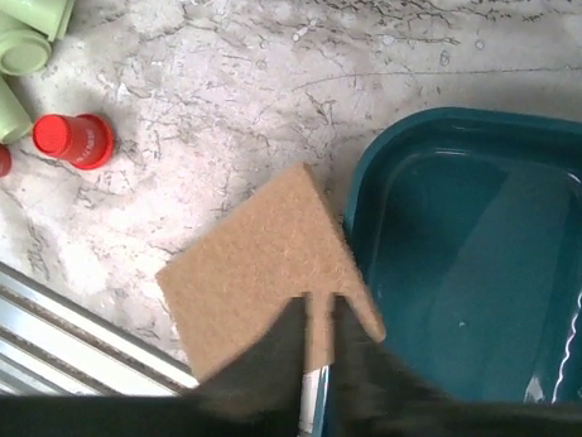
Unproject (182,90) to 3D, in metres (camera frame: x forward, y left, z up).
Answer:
(0.332, 0.070, 0.082)

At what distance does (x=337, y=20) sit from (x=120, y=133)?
0.159 metres

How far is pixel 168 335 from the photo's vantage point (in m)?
0.347

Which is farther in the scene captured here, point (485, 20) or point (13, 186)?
point (13, 186)

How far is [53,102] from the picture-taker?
1.147 ft

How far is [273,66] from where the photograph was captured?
12.60 inches

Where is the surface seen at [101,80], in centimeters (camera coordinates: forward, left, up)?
(34.2, 12.5, 9.1)

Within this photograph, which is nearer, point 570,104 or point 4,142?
point 570,104

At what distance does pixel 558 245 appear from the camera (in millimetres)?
290

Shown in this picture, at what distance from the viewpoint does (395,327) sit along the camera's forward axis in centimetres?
31.6

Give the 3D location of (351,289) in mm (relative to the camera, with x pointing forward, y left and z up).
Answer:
(248, -31, -36)

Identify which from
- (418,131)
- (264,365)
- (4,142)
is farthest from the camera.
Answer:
(4,142)

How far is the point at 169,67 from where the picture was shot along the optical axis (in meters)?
0.333

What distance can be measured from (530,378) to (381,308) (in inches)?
4.13

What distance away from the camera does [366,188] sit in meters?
0.275

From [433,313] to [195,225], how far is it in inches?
6.59

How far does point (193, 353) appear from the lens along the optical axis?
0.296 metres

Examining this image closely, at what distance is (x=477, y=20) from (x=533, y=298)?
0.565 feet

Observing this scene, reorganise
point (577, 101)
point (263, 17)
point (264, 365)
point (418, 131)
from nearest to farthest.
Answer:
point (264, 365), point (418, 131), point (577, 101), point (263, 17)

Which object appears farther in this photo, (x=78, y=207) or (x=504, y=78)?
(x=78, y=207)

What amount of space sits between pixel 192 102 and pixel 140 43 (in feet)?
0.168

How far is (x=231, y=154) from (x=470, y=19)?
6.63 inches

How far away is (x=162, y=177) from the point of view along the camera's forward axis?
0.339 metres
